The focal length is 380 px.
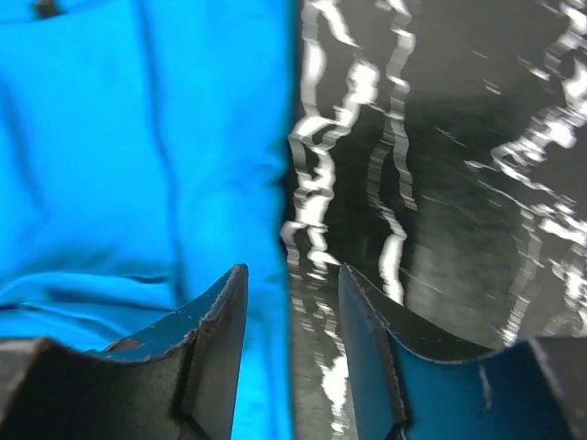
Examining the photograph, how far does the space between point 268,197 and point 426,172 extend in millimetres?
83

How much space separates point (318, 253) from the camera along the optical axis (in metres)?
0.208

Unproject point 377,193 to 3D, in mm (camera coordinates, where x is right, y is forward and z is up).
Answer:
(44, 200, 14)

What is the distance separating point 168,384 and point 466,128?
0.184 metres

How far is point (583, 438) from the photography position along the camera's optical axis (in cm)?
2.9

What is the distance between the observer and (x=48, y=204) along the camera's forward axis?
0.746 ft

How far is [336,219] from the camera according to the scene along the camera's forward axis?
20.5cm

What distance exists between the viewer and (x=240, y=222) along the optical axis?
208mm

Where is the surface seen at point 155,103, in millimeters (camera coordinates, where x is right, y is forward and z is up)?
(-75, 209, 64)

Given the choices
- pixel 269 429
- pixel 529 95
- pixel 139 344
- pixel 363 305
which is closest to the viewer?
pixel 139 344

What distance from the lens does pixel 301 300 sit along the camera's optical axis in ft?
0.692

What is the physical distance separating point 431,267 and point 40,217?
229mm

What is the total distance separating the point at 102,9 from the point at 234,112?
9.3cm

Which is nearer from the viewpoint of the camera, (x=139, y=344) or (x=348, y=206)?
(x=139, y=344)

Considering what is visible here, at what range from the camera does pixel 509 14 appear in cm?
18.4

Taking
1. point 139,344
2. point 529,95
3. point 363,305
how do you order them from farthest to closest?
point 529,95
point 363,305
point 139,344

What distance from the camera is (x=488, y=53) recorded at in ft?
0.613

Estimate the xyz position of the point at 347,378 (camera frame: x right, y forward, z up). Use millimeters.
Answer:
(30, 209, -88)

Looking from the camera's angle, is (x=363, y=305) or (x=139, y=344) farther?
(x=363, y=305)

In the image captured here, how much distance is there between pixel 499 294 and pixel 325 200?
0.334 feet

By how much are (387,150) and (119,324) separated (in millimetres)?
171

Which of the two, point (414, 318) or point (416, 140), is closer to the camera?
point (414, 318)

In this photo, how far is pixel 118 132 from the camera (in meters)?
0.215
